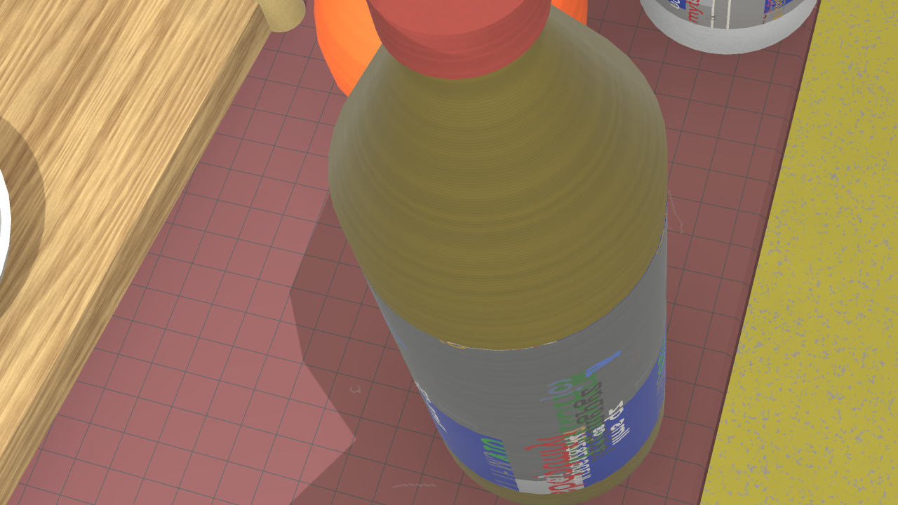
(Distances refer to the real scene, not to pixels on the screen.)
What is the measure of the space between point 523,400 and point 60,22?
24.7 centimetres

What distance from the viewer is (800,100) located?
4.050 feet

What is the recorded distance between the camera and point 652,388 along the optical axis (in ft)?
1.188

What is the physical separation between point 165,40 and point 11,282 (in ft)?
0.313

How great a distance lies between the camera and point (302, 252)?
44.8cm

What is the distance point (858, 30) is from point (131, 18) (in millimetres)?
921

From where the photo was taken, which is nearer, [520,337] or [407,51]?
[407,51]

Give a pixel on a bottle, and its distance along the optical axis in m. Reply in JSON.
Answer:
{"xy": [513, 236], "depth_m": 0.256}

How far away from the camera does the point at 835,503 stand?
1.086 meters

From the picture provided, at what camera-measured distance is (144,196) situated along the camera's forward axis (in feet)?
1.459

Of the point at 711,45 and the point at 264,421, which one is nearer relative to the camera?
the point at 264,421

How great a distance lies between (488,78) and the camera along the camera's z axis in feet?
0.761

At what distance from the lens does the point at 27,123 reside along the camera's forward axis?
0.462 meters

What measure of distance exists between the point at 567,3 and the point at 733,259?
93 millimetres

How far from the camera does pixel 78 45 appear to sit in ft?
1.551

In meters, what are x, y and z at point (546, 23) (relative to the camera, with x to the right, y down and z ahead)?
(0.017, -0.040, 0.242)

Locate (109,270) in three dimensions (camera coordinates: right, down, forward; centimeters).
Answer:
(-10.6, 0.6, 43.7)
